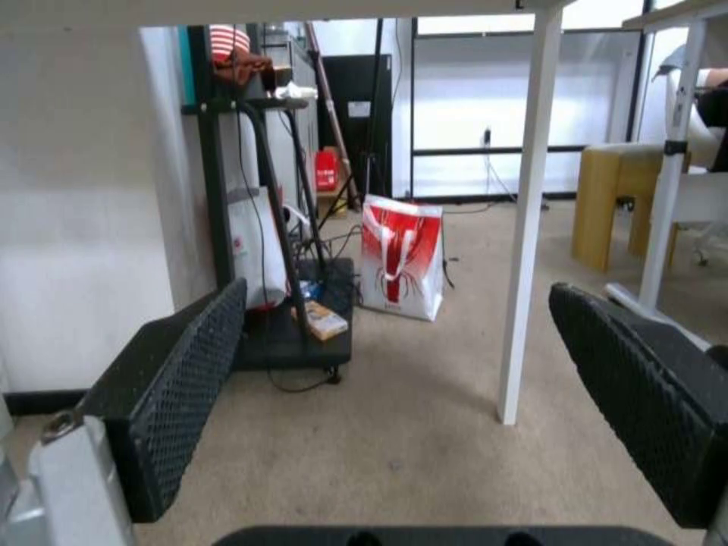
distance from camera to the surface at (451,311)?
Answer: 1.42 m
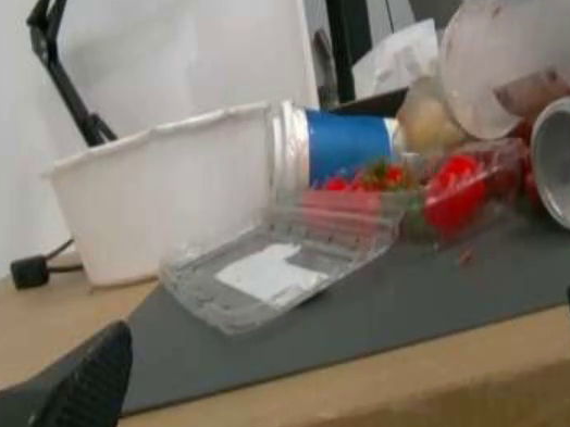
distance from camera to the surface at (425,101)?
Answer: 0.50 m
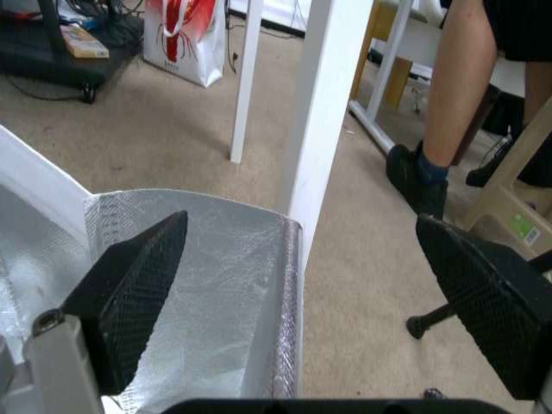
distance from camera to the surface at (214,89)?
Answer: 1.19 m
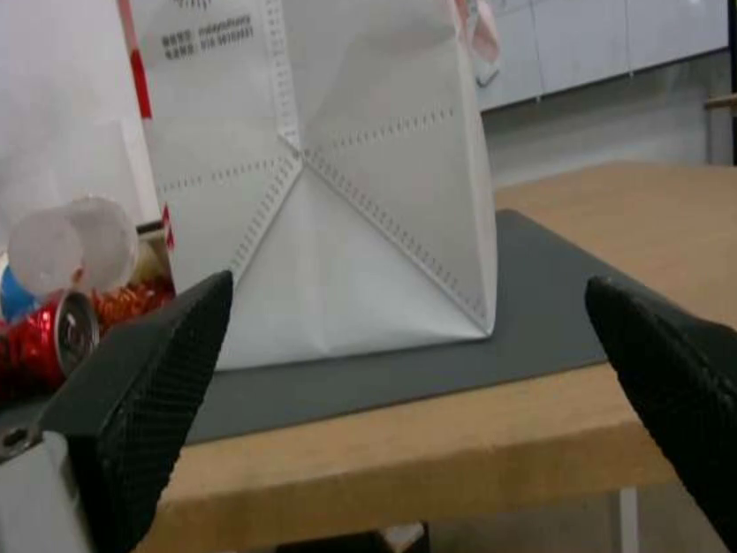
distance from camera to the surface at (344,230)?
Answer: 0.24 m
